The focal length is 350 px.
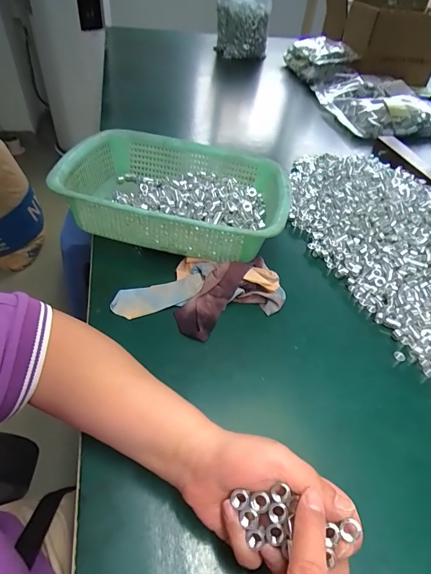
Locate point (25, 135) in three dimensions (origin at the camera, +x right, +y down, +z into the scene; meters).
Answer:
(-1.291, -1.033, 2.385)

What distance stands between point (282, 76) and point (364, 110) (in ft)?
1.51

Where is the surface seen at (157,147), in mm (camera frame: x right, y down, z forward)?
(-93, -226, 565)

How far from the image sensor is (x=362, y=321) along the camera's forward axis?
0.44 metres

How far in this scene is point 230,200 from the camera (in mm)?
509

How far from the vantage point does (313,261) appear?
0.51 m

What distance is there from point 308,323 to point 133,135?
405mm

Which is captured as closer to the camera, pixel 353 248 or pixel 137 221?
pixel 137 221

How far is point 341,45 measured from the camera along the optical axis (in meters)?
1.08

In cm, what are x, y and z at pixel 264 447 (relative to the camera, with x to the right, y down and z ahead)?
(3.2, 10.7, 23.3)

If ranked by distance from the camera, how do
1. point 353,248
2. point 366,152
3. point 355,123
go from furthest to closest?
point 355,123
point 366,152
point 353,248

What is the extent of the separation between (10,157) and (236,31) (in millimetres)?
995

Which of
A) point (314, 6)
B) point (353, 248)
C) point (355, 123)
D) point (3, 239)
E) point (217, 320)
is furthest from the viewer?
point (3, 239)

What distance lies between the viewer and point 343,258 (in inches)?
19.49

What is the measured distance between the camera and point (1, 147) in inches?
54.66

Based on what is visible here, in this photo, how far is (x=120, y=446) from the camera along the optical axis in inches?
10.77

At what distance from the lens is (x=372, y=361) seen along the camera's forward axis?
39.3 centimetres

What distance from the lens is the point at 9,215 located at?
1.41m

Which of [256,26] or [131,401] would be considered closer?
[131,401]

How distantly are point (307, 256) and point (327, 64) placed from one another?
0.85 meters

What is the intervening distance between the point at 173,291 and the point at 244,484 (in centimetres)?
24.5

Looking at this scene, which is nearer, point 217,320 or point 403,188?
point 217,320

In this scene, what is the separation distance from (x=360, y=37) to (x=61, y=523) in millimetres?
1497
